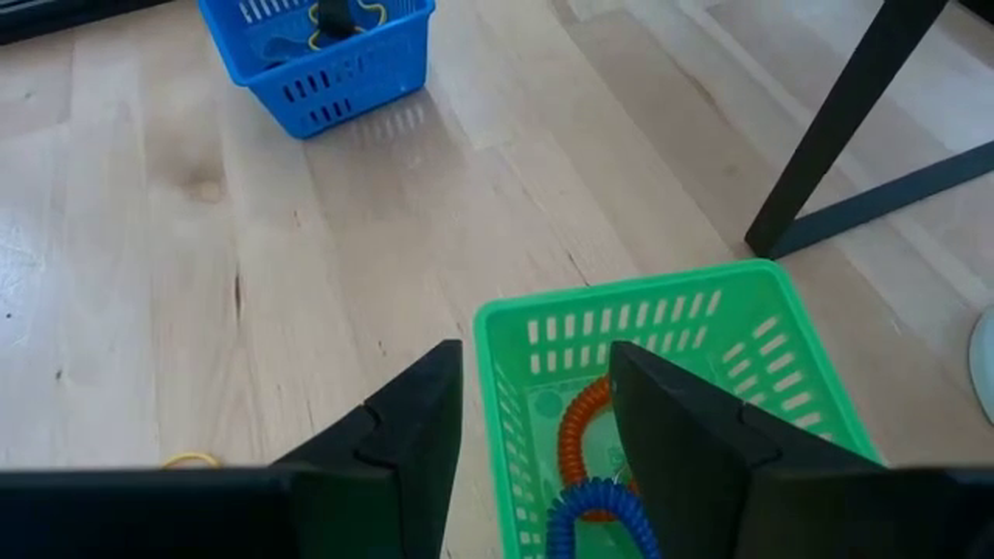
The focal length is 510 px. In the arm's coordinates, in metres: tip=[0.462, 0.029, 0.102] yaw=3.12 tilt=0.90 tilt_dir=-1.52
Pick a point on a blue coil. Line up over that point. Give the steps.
Blue coil: pixel (598, 494)
Where the gripper would land: (547, 460)
Gap right in the image ~ 0.017 m
Gap up in the image ~ -0.016 m
Image right, in the arm's axes = (cos(yaw), sin(yaw)) = (cos(3.12), sin(3.12)) = (-1.000, 0.022)
Image up, in the arm's axes = (-sin(yaw), cos(yaw)) = (-0.022, -1.000)
Move = gap right * image right + gap up * image up = 0.017 * (-1.000, 0.022) + (-0.016) * (-0.022, -1.000) = (-0.017, 0.016) m
Goal = tip + move = (0.462, 0.029) + (-0.017, 0.016) = (0.445, 0.045) m
Distance to move = sqrt((-0.017)**2 + 0.016**2) = 0.023 m
Lined up already (within 0.02 m)? 0.023 >= 0.02, so no
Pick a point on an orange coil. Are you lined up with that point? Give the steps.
Orange coil: pixel (583, 420)
Where the gripper would land: (547, 460)
Gap right in the image ~ 0.015 m
Gap up in the image ~ 0.014 m
Image right, in the arm's axes = (cos(yaw), sin(yaw)) = (cos(3.12), sin(3.12)) = (-1.000, 0.022)
Image up, in the arm's axes = (-sin(yaw), cos(yaw)) = (-0.022, -1.000)
Move = gap right * image right + gap up * image up = 0.015 * (-1.000, 0.022) + 0.014 * (-0.022, -1.000) = (-0.015, -0.014) m
Goal = tip + move = (0.462, 0.029) + (-0.015, -0.014) = (0.447, 0.015) m
Distance to move = sqrt((-0.015)**2 + (-0.014)**2) = 0.021 m
Lined up (within 0.02 m)? 0.021 >= 0.02, so no
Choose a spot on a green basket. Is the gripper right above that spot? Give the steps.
Green basket: pixel (653, 288)
Where the gripper would land: (547, 460)
Gap right in the image ~ 0.040 m
Gap up in the image ~ 0.049 m
Image right, in the arm's axes = (cos(yaw), sin(yaw)) = (cos(3.12), sin(3.12)) = (-1.000, 0.022)
Image up, in the arm's axes = (-sin(yaw), cos(yaw)) = (-0.022, -1.000)
Move = gap right * image right + gap up * image up = 0.040 * (-1.000, 0.022) + 0.049 * (-0.022, -1.000) = (-0.041, -0.048) m
Goal = tip + move = (0.462, 0.029) + (-0.041, -0.048) = (0.421, -0.019) m
Distance to move = sqrt((-0.041)**2 + (-0.048)**2) = 0.063 m
Lined up (within 0.02 m)? 0.063 >= 0.02, so no
